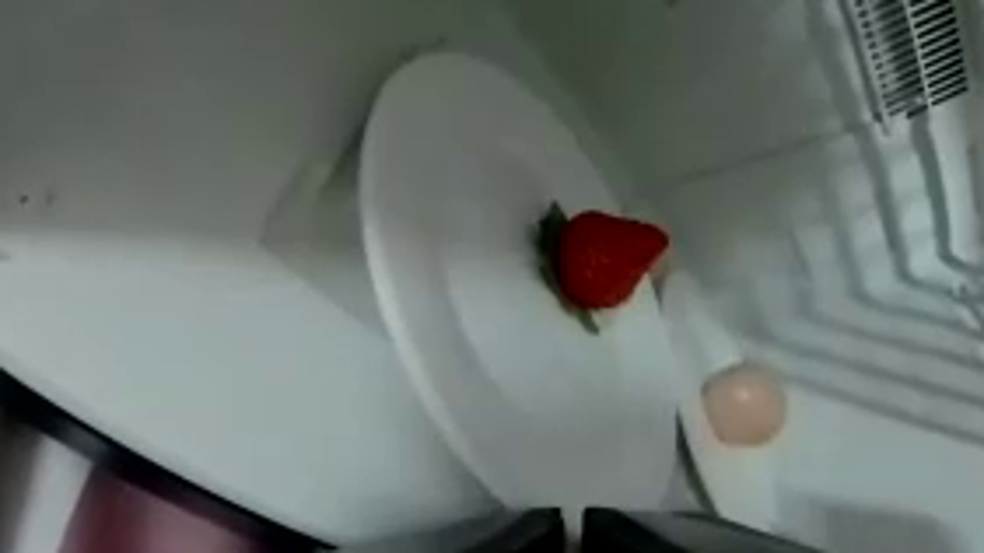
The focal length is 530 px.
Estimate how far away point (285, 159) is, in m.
0.10
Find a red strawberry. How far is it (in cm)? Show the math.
Location: (600, 257)
Opposite edges: (555, 260), (656, 260)
Size in the image = 656 - 555 = 101 px
True size ≈ 3.1 cm
Distance from the camera = focal length · true size / size in the image = 530 · 3.1 / 101 = 16.3 cm
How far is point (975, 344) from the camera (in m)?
0.27
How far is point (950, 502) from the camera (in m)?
0.23
